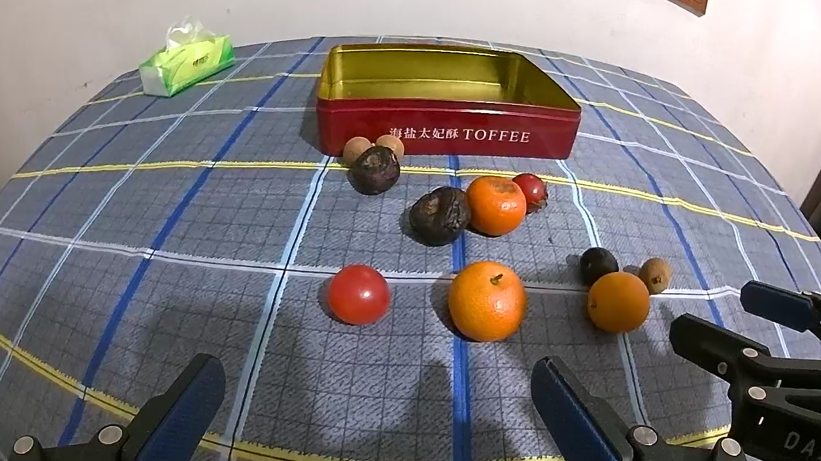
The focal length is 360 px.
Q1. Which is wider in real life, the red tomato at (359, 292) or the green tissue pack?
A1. green tissue pack

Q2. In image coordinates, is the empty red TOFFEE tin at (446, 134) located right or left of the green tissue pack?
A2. right

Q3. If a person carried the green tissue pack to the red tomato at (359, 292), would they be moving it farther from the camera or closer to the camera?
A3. closer

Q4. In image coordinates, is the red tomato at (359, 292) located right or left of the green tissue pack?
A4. right

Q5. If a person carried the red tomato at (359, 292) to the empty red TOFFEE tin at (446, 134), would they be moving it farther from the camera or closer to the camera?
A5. farther

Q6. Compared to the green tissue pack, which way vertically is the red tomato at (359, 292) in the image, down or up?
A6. down

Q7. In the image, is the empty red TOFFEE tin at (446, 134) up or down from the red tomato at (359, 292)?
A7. up

